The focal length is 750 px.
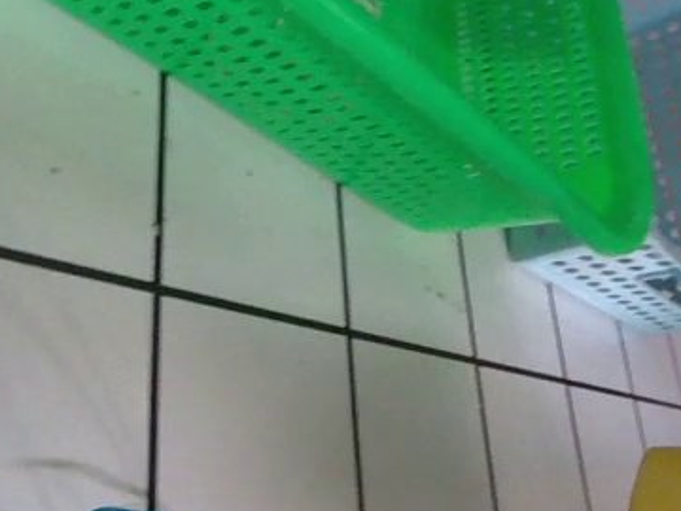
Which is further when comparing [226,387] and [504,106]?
[504,106]

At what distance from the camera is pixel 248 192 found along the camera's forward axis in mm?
296

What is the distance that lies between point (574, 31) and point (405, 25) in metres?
0.089

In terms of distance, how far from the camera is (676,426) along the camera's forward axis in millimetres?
587

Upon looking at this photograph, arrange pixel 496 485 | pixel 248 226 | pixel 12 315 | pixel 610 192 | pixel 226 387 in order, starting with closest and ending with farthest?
1. pixel 12 315
2. pixel 226 387
3. pixel 248 226
4. pixel 610 192
5. pixel 496 485

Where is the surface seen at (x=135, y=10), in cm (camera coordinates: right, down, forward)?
(-6.5, -7.8, 22.9)

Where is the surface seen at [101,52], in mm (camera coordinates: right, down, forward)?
(-85, -73, 255)

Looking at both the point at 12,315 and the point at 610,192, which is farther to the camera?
the point at 610,192

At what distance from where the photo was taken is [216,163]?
0.938 ft

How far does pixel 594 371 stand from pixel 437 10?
0.817ft

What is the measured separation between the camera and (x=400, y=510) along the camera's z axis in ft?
1.038

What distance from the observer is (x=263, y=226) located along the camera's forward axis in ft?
0.977

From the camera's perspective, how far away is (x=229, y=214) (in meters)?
0.284

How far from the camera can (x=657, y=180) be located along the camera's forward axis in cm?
61.3

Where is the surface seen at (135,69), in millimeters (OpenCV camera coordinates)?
(-75, -69, 266)

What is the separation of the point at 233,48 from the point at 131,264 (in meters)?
0.079

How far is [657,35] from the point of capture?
0.649 metres

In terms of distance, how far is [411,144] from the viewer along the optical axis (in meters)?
0.281

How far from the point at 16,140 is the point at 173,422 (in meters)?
0.102

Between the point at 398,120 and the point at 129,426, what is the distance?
13.6 cm

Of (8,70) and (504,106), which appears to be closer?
(8,70)

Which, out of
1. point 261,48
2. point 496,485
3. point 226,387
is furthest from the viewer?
point 496,485

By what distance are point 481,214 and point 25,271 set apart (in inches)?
7.65
